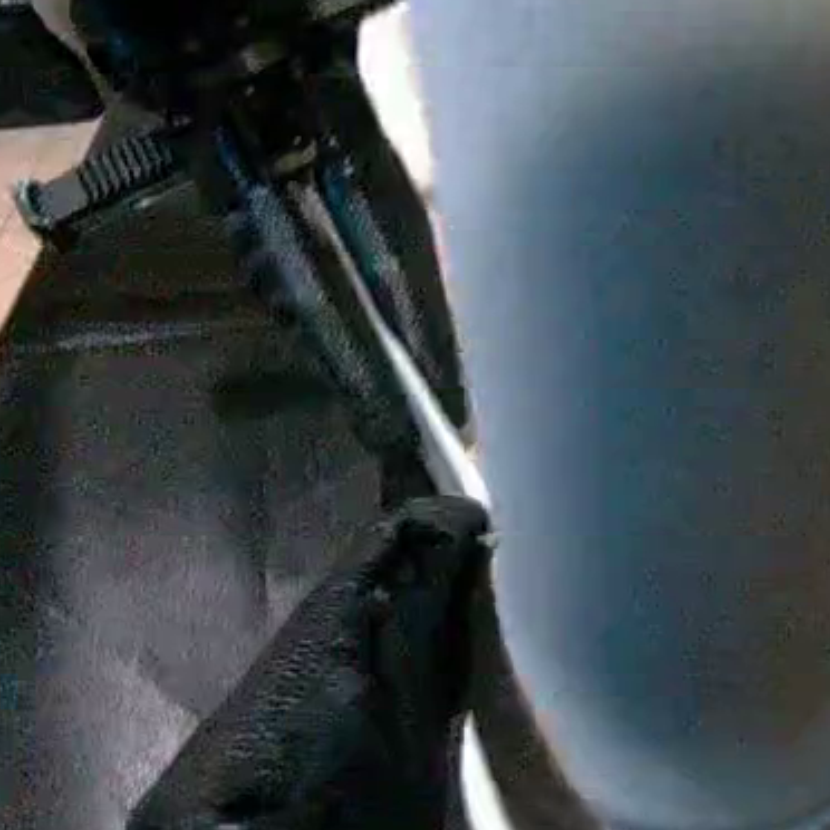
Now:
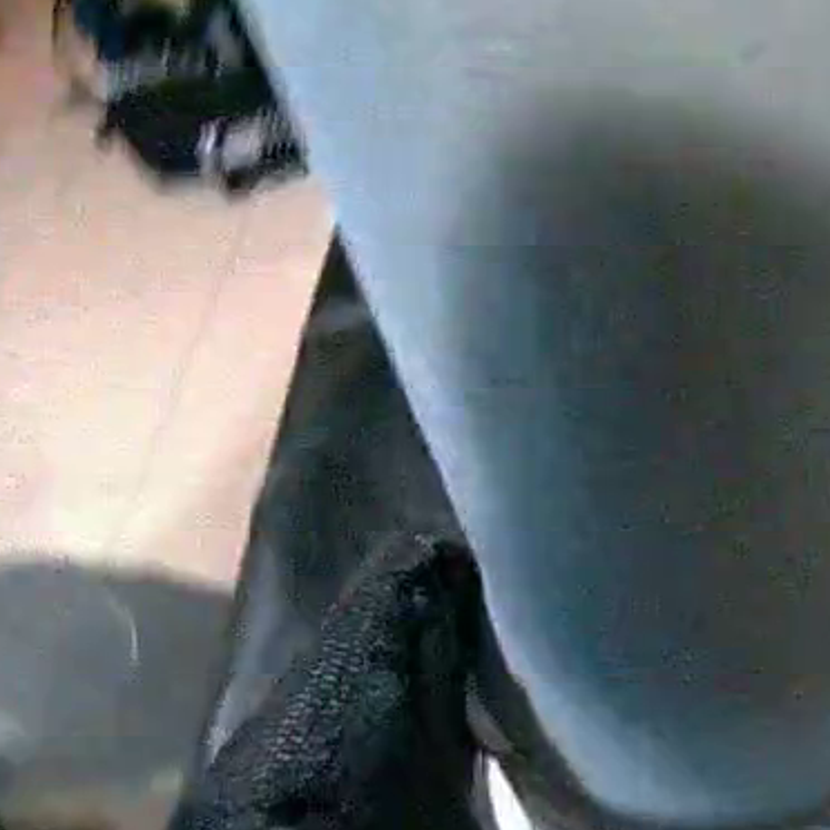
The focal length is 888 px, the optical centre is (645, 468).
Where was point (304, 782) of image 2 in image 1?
on the gripper
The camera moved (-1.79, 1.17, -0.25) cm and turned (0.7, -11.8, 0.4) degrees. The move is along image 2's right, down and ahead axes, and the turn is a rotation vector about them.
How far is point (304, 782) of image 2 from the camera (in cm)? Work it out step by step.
Match in image 1: it moves with the camera, so can't triangulate
Depth by eye: about 6.6 cm
